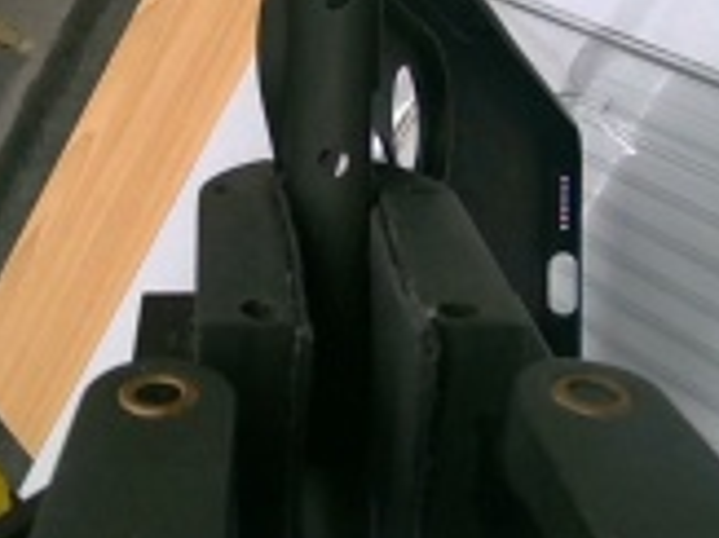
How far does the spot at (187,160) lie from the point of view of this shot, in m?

Looks like 0.378 metres.

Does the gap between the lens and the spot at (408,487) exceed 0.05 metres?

Yep.

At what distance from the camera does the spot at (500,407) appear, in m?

It's roughly 0.082 metres from the lens.

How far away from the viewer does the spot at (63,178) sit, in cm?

It's about 42.4 centimetres away.

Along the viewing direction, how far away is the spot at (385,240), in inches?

That's 3.7 inches.

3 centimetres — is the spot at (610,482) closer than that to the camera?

Nope.

